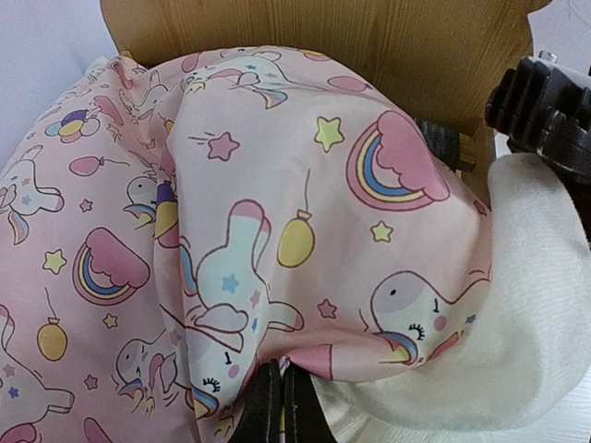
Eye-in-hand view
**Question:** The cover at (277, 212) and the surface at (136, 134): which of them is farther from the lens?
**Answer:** the surface at (136, 134)

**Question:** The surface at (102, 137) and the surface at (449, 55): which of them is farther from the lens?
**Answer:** the surface at (449, 55)

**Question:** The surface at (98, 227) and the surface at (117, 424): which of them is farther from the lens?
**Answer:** the surface at (98, 227)

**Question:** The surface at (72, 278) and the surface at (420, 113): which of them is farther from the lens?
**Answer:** the surface at (420, 113)

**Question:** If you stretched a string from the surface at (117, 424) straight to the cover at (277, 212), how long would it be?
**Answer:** 10.2 cm

